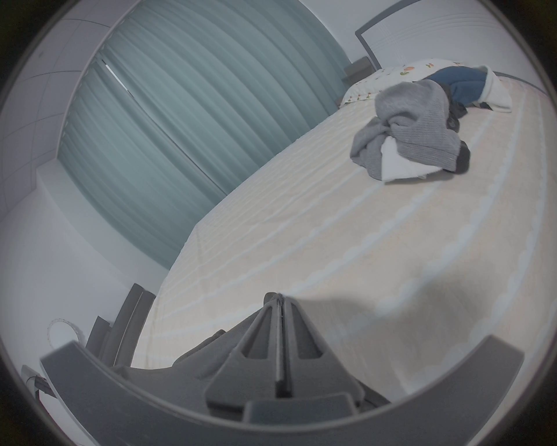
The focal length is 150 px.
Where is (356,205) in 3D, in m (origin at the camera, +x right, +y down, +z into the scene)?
(0.128, -0.029, 0.227)

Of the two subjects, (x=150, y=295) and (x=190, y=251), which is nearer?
(x=190, y=251)

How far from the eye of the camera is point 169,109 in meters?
0.933

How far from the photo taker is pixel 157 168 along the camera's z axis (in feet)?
3.940

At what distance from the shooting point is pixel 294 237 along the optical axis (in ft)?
0.908

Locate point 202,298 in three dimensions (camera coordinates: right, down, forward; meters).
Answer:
(-0.193, 0.193, 0.333)

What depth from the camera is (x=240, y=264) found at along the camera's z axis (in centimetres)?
33.1

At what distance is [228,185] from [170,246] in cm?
122.8

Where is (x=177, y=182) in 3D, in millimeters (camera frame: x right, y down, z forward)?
(-1009, -407, 1304)

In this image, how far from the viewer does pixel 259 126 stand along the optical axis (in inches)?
44.38

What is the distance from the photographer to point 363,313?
4.89 inches

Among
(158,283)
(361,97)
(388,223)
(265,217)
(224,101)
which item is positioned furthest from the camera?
(158,283)

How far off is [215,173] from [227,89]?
742 mm

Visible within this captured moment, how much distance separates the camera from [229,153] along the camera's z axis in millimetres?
1218

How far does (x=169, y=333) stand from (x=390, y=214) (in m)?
0.598

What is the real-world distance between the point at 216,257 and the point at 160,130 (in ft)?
4.668

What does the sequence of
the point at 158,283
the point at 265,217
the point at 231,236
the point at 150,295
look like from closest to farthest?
the point at 265,217
the point at 231,236
the point at 150,295
the point at 158,283

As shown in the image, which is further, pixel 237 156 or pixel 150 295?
pixel 150 295

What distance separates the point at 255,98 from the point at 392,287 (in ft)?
4.668

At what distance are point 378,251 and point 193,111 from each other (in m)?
1.532

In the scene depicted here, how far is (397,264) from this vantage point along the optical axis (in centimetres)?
13.2

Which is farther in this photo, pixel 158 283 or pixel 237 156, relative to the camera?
pixel 158 283

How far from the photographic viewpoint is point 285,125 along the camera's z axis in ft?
3.756
